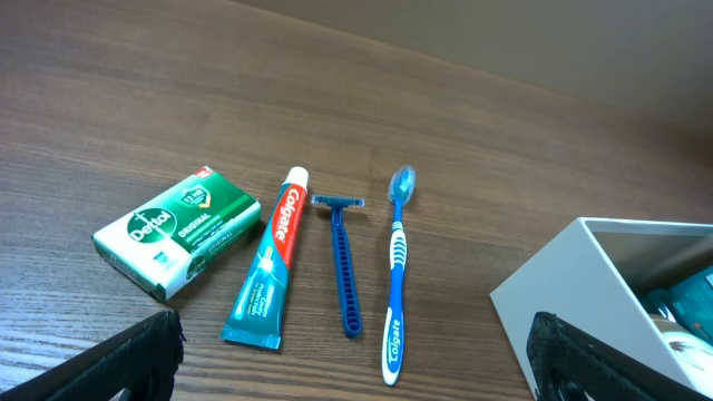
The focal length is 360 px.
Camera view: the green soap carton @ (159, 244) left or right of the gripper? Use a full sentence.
For alignment with the green soap carton @ (159, 244), the direction of travel is left.

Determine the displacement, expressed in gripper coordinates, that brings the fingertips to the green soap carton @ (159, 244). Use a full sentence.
The hand-frame displacement from the fingertips to the green soap carton @ (159, 244) is 11.7 cm left, 4.5 cm down and 10.9 cm forward.

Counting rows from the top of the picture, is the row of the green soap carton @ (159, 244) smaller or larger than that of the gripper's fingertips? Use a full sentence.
The row number is smaller for the green soap carton @ (159, 244).

